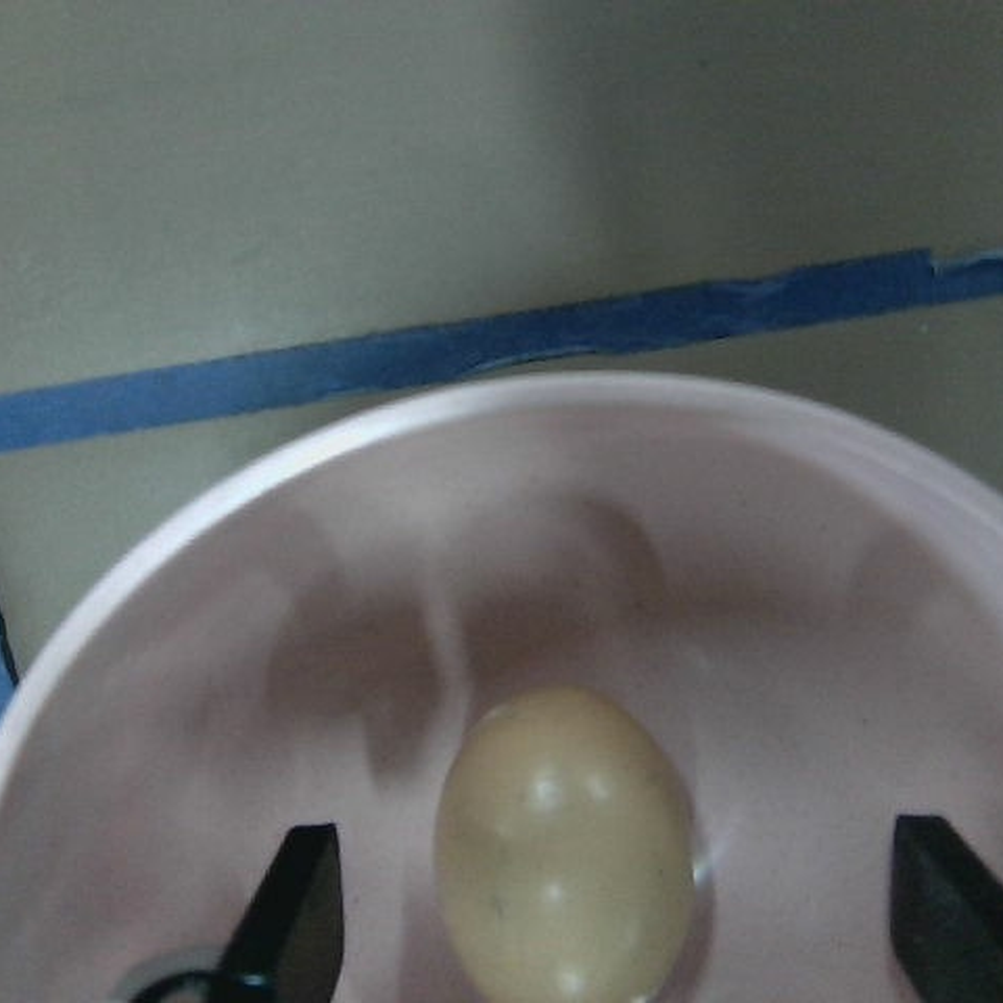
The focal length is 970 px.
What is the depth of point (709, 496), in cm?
14.7
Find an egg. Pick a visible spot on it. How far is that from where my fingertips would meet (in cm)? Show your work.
Where the fingertips would meet: pixel (609, 852), depth ≈ 16.0 cm
Egg: pixel (563, 815), depth ≈ 14.6 cm
Ahead = object depth - fingertip depth = 14.6 - 16.0 = -1.4 cm
Right of the fingertips ≈ -0.8 cm
Down from the fingertips ≈ -1.1 cm
Distance = √(ahead² + right² + down²) = √((-1.4)² + (-0.8)² + (-1.1)²) = 2.0 cm
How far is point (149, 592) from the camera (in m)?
0.106
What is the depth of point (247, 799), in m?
0.158
